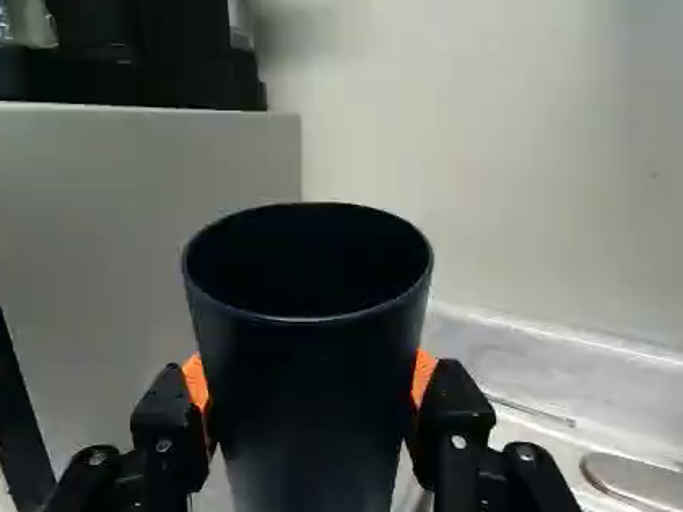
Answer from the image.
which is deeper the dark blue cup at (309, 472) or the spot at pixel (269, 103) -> The spot at pixel (269, 103).
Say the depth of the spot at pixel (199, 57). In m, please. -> About 0.36 m.
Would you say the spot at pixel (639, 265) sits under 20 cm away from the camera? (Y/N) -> N.
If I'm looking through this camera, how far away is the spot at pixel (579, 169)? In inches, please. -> About 16 in.
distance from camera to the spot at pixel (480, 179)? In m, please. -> About 0.46 m.
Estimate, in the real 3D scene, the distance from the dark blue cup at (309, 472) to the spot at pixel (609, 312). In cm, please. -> About 44 cm.
